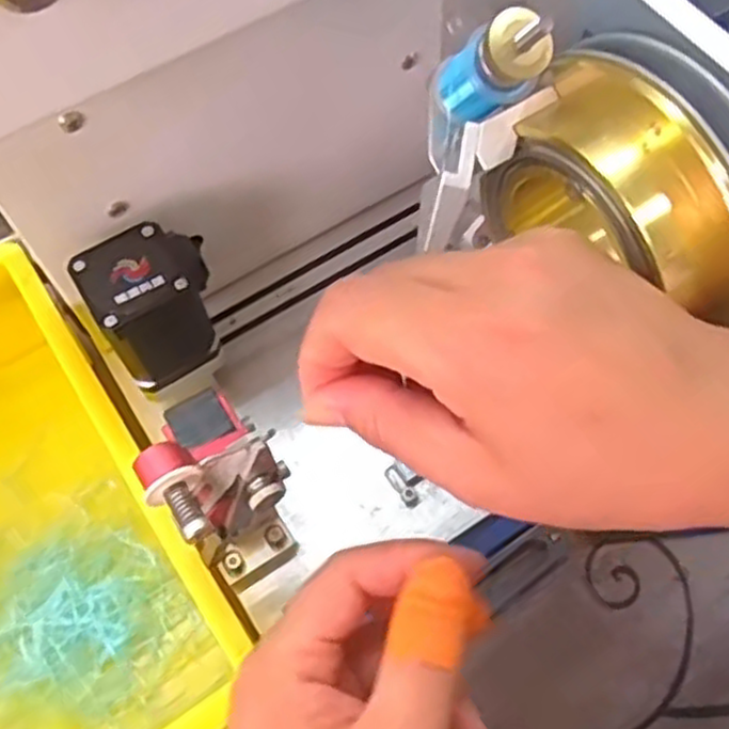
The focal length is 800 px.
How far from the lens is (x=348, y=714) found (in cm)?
23.3

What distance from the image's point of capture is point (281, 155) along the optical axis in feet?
1.280

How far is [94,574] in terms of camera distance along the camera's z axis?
369 millimetres

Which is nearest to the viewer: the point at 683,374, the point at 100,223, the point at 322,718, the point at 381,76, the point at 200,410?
the point at 683,374

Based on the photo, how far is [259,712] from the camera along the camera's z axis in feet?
0.760

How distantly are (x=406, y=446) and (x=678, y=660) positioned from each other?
0.685 ft

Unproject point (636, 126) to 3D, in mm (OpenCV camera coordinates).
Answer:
(82, -72, 240)

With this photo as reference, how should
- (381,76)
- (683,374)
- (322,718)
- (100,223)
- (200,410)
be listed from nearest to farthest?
(683,374)
(322,718)
(200,410)
(100,223)
(381,76)

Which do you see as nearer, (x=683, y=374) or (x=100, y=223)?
(x=683, y=374)

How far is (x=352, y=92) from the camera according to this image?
37.9 cm

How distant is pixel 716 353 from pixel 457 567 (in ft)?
0.325

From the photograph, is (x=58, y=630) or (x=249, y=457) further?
(x=58, y=630)

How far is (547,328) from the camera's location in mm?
197

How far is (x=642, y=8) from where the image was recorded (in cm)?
24.6

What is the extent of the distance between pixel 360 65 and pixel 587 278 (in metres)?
0.210

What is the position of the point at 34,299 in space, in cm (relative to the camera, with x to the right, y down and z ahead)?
(-14.9, -3.0, 36.4)

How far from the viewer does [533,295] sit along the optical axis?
0.201 metres

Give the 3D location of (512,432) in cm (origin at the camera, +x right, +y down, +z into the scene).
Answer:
(3.8, 1.7, 20.2)

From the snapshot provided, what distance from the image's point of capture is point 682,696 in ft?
1.160

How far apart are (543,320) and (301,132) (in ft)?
0.742

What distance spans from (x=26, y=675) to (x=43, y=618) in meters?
0.024

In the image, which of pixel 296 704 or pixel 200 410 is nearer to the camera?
pixel 296 704
